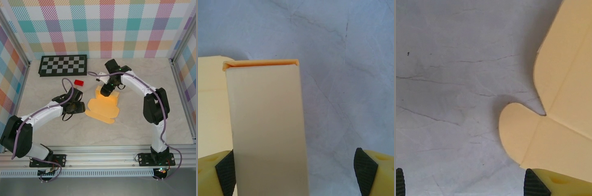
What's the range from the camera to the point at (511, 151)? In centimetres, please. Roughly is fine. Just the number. 17
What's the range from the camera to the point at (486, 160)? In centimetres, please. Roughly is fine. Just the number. 17
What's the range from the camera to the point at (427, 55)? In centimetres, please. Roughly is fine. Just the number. 15
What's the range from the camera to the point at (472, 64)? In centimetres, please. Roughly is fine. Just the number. 16
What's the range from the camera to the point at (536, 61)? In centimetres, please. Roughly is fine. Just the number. 17
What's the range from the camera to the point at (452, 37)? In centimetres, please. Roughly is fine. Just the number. 15
